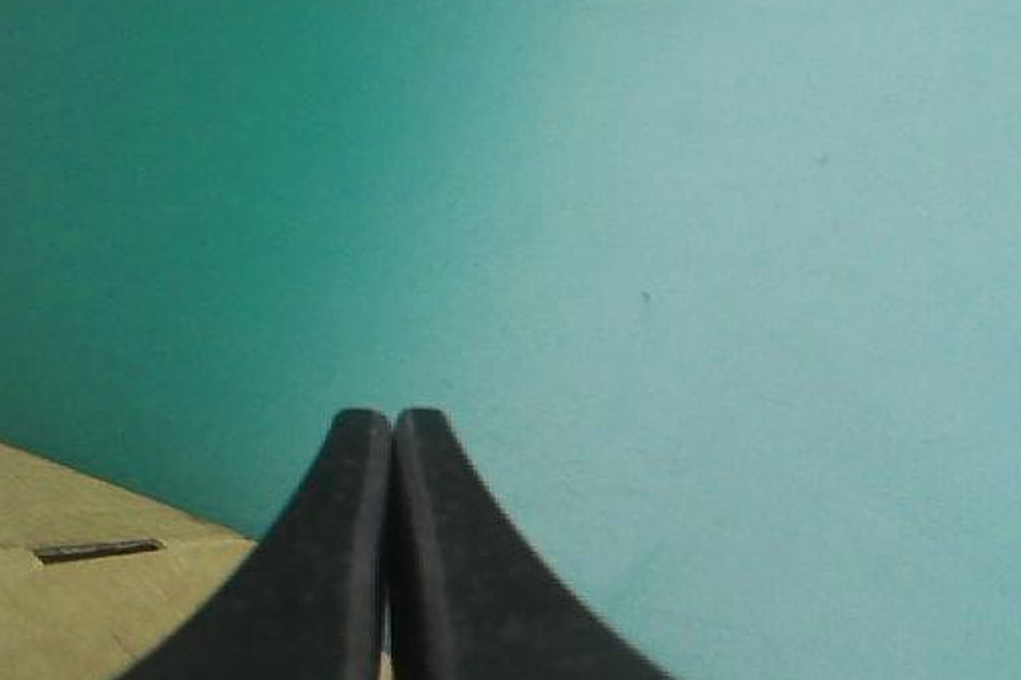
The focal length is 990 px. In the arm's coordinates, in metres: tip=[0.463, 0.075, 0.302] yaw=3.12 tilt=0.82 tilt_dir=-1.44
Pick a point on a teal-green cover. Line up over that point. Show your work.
Teal-green cover: at (187, 121)
Going straight down, the gripper lands at: (487, 614)
Gap right in the image ≈ -0.123 m
Gap up in the image ≈ 0.198 m
Image right, in the arm's axes = (cos(yaw), sin(yaw)) = (cos(3.12), sin(3.12)) = (-1.000, 0.022)
Image up, in the arm's axes = (-sin(yaw), cos(yaw)) = (-0.022, -1.000)
Move = gap right × image right + gap up × image up = -0.123 × (-1.000, 0.022) + 0.198 × (-0.022, -1.000) = (0.119, -0.201) m
New position = tip + move = (0.463, 0.075) + (0.119, -0.201) = (0.582, -0.126) m
Length of the move = √(0.119² + (-0.201)²) = 0.234 m
Already lined up (within 0.02 m)? 0.234 ≥ 0.02, so no
